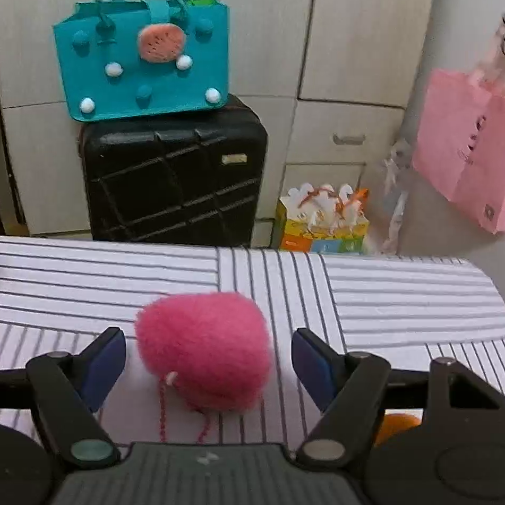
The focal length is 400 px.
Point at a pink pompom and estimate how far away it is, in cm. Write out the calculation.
Location: (211, 340)
Opposite edges: (139, 351), (270, 351)
Size in pixels = 270 − 139 = 131 px
True size ≈ 5.8 cm
Depth = focal length × true size / size in pixels = 400 × 5.8 / 131 = 17.7 cm
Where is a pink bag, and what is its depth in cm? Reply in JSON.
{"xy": [480, 122], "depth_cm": 62.4}
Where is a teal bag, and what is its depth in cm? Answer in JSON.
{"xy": [155, 55], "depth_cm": 59.5}
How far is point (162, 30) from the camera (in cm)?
56.5
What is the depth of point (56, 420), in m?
0.069
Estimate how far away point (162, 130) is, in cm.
67.8
